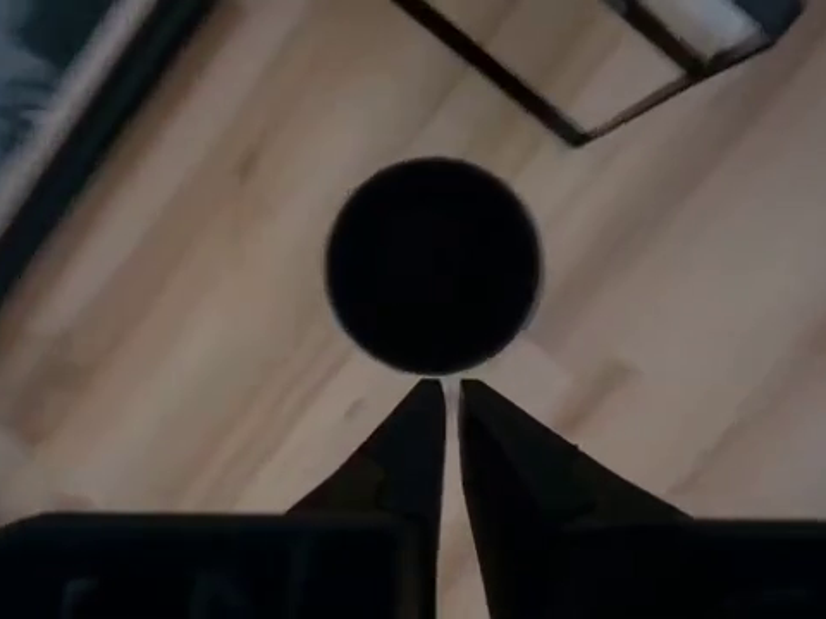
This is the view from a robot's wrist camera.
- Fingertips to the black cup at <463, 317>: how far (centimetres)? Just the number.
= 7.0
